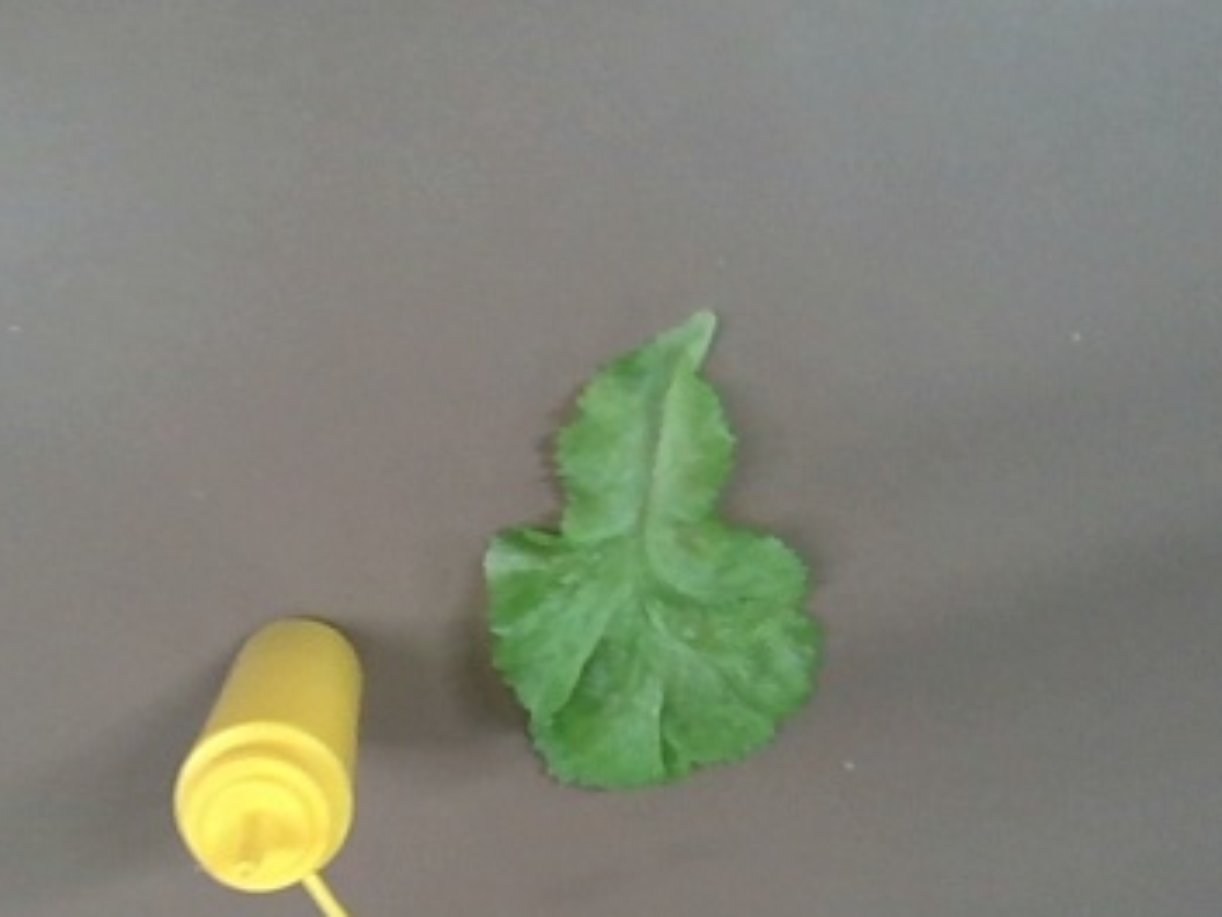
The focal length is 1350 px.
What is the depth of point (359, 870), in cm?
51.7
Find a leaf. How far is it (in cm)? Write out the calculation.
Location: (657, 647)
Edge pixels: (576, 415), (706, 767)
Size in the image = sqrt((706 - 576)**2 + (767 - 415)**2) = 375 px
Actual size ~ 14.1 cm
Distance = focal length * actual size / size in the image = 1350 * 14.1 / 375 = 50.8 cm
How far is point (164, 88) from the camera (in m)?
0.443
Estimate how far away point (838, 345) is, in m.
0.468
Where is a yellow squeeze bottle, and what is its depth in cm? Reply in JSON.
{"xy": [262, 790], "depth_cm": 35.0}
